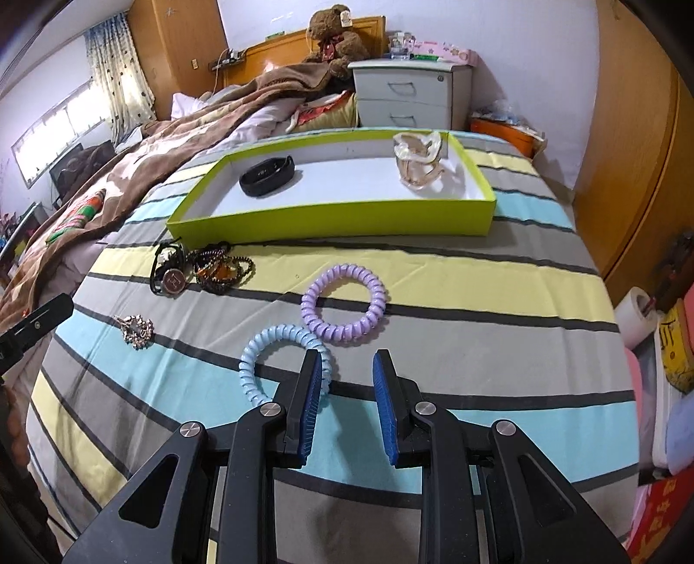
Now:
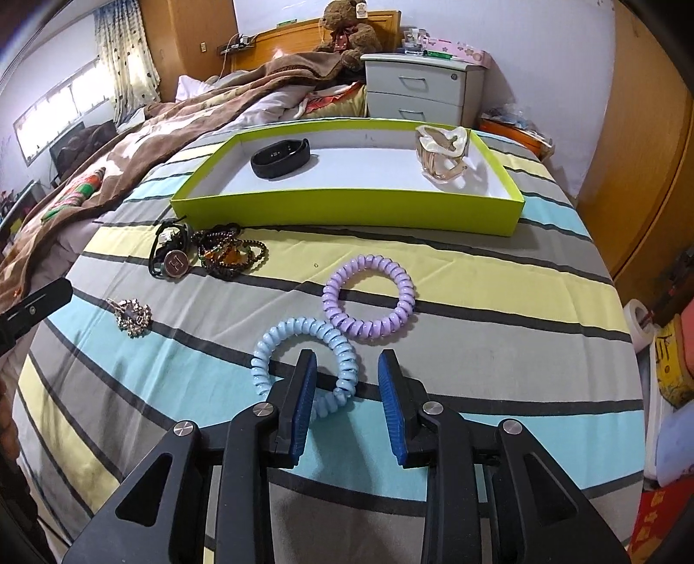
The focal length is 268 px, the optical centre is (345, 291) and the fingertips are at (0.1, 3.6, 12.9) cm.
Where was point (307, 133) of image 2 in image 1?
[292, 149]
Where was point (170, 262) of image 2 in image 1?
[169, 280]
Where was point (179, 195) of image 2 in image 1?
[175, 216]
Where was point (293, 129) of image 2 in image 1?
[279, 146]
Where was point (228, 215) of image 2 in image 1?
[219, 234]
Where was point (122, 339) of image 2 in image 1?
[128, 351]
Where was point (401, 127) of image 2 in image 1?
[380, 136]
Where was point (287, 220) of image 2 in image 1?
[273, 235]
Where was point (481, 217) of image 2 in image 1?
[455, 219]
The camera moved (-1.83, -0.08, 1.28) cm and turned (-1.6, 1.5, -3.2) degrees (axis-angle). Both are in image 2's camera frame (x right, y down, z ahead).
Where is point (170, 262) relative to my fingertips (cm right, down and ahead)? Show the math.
Match in image 1: (169, 280)
Lens distortion: too large to triangulate
Depth ≈ 16.6 cm
Right of the camera ≈ -12.9 cm
Down from the camera ≈ -2.1 cm
Offset = (right, down, depth) − fingertips = (-12.9, -2.1, 16.6) − (0.1, 3.6, 12.9) = (-13.0, -5.7, 3.7) cm
Between the fingers? no
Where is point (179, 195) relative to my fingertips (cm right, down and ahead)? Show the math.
Match in image 1: (175, 216)
Lens distortion: too large to triangulate
Depth ≈ 19.0 cm
Right of the camera ≈ -14.5 cm
Down from the camera ≈ -8.4 cm
Offset = (right, down, depth) − fingertips = (-14.5, -8.4, 19.0) − (0.1, 3.6, 12.9) = (-14.6, -12.0, 6.1) cm
Between the fingers? no
